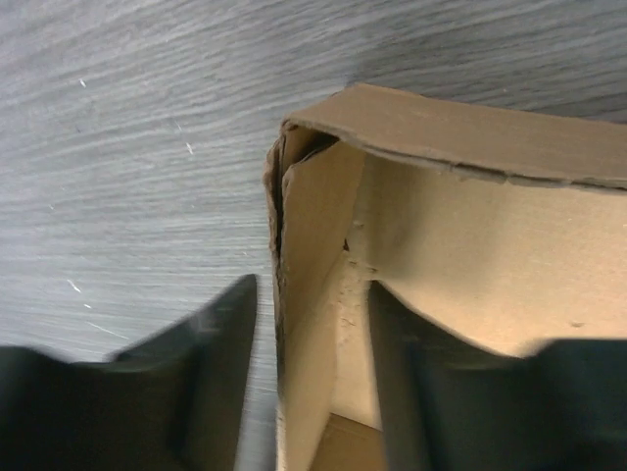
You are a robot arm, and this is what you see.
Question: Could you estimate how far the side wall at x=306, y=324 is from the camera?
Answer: About 4.8 in from the camera.

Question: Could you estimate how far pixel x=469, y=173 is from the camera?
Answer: About 2.6 in from the camera.

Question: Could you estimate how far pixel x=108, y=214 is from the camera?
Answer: About 8.0 in from the camera.

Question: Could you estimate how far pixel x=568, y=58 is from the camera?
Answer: About 3.9 in from the camera.

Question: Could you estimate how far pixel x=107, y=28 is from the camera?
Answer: About 5.7 in from the camera.

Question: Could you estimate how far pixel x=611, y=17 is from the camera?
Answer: About 3.6 in from the camera.

